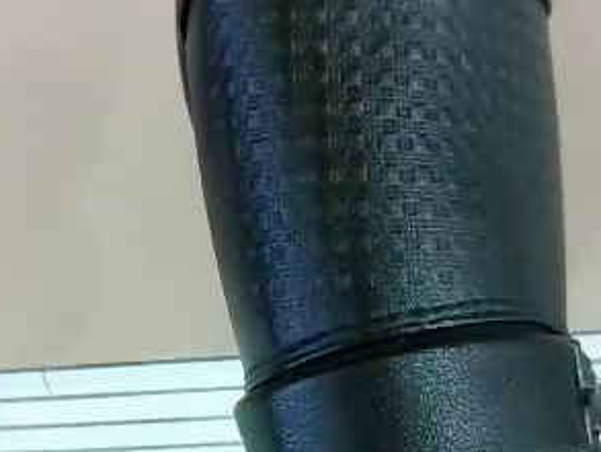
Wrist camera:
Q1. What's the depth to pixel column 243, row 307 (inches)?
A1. 4.7 in.

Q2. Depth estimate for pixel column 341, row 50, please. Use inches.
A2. 4.4 in.

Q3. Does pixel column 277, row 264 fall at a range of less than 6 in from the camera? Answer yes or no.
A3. Yes.

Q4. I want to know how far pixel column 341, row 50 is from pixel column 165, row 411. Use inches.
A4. 19.7 in.

